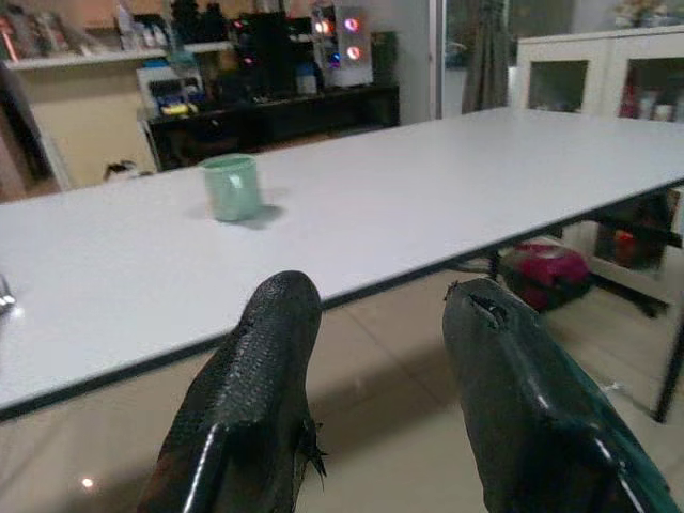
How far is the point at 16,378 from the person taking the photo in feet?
1.114

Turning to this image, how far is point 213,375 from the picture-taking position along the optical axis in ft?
0.209

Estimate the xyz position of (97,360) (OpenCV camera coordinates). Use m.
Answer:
(-0.201, 0.084, 0.351)

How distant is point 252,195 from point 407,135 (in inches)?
21.51

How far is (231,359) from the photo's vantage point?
0.215ft

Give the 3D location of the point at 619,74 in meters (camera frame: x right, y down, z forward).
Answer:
(0.783, -0.523, 1.227)

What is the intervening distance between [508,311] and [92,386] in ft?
1.159

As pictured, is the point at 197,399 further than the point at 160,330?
No

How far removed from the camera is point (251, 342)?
0.069m

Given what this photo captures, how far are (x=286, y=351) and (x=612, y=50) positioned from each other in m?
1.524

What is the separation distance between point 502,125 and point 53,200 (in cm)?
97.3

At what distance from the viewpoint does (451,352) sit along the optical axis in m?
0.095

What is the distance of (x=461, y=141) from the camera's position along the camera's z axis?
910 millimetres

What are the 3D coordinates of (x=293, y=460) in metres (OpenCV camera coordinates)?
(-0.008, 0.033, 0.071)

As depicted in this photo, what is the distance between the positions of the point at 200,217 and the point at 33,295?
0.779 feet

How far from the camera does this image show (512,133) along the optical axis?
925 millimetres

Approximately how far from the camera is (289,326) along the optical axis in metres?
0.075

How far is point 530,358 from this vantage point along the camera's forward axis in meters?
0.065
